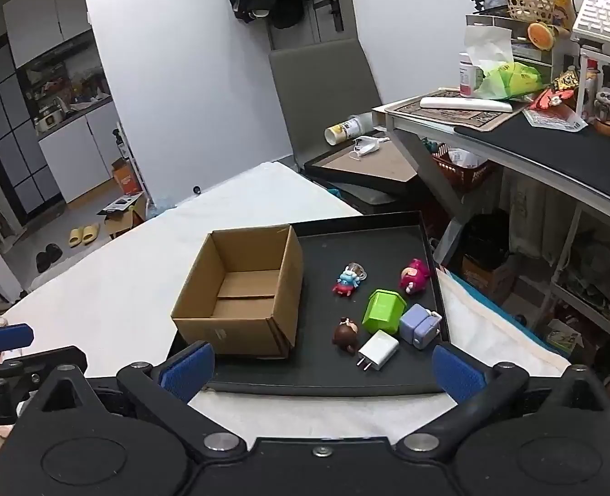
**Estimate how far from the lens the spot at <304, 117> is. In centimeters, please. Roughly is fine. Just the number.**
103

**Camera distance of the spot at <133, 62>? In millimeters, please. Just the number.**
1326

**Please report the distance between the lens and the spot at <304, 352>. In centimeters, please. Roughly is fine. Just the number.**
46

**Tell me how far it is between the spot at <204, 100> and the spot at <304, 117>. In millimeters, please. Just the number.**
860

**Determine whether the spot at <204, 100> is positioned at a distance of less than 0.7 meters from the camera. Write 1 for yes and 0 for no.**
0

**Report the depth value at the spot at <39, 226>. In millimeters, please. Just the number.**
2391

